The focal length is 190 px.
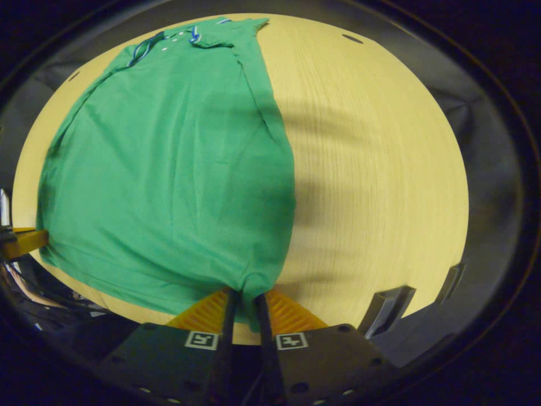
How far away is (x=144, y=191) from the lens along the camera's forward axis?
12.4 cm

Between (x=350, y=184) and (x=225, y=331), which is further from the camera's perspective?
(x=350, y=184)

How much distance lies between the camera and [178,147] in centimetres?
13.2

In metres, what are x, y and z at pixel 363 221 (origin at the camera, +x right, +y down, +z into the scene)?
(0.083, 0.018, 0.144)

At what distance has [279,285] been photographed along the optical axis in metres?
0.13

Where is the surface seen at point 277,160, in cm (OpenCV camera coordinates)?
(0.6, -3.8, 13.9)

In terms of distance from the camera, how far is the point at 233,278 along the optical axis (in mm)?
124

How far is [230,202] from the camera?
13.2 cm

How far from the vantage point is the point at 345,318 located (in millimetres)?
135

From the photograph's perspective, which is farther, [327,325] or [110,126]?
[110,126]

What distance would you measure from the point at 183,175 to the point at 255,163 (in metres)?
0.06

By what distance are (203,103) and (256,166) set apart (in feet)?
0.30

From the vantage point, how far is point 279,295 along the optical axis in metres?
0.12

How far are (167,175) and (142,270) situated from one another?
0.10 metres

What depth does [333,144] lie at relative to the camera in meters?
0.15

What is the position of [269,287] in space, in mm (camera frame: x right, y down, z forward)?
(1, 75, 128)

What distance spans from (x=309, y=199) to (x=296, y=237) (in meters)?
0.04

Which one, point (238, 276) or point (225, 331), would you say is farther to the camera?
point (238, 276)

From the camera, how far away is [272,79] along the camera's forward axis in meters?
0.15

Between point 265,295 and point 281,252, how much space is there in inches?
1.54
